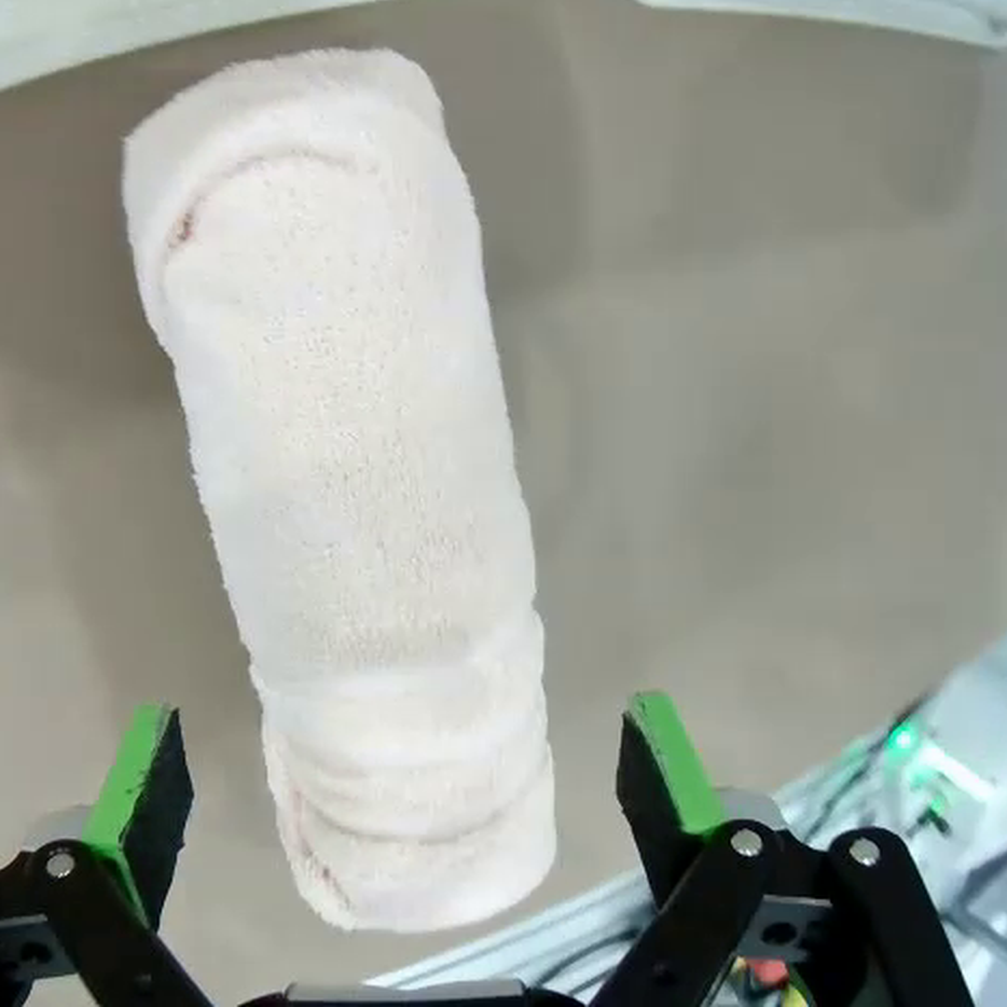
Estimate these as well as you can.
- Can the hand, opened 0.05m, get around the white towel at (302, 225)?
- No
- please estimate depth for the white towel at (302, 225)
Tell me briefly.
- Estimated at 0.128m.
